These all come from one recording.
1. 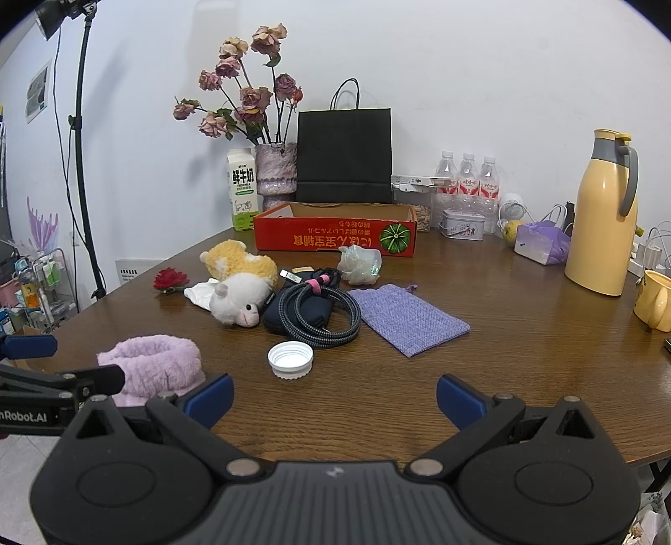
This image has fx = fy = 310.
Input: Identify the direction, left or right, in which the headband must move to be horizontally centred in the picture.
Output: right
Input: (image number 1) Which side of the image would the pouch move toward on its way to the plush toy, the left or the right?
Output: left
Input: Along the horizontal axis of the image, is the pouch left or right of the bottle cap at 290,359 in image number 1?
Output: right
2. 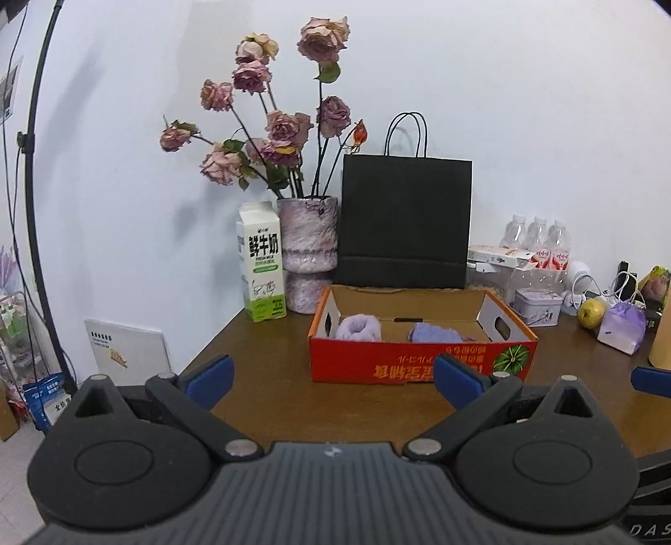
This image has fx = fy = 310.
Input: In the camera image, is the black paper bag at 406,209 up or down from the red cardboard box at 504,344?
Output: up
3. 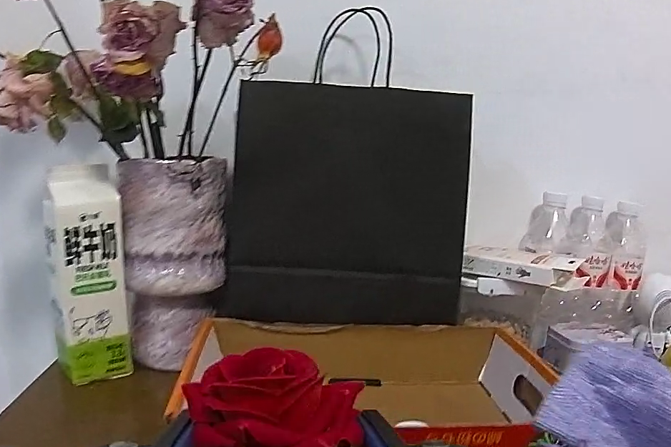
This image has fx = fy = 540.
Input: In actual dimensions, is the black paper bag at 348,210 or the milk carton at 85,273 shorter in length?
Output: milk carton
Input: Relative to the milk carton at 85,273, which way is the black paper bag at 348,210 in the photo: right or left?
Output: right
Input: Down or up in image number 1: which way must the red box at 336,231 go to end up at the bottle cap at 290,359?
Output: down
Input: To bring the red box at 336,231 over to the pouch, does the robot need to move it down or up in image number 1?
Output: down
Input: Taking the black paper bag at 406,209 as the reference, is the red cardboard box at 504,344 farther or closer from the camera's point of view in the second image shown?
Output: closer
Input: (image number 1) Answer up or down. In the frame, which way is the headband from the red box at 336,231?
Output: down
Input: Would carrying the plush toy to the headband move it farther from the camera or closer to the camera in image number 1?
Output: closer
